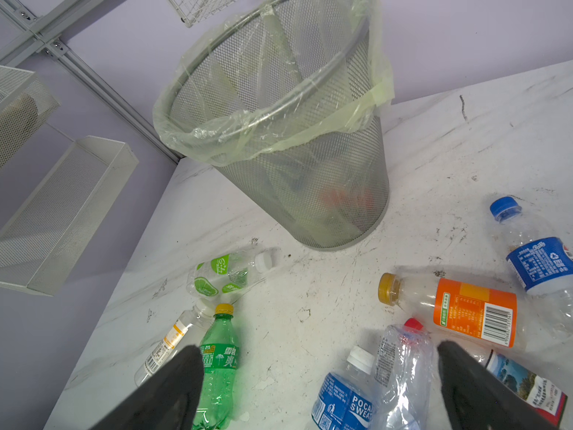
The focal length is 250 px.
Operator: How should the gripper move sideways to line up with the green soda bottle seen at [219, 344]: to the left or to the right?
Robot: left
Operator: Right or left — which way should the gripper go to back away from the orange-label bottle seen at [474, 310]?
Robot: left
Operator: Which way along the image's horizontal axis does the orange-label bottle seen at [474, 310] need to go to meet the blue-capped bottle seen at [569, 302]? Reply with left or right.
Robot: right
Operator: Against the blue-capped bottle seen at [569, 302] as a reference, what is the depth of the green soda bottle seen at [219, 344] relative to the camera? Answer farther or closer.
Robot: farther
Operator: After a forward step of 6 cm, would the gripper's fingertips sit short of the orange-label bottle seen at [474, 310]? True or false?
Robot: True.
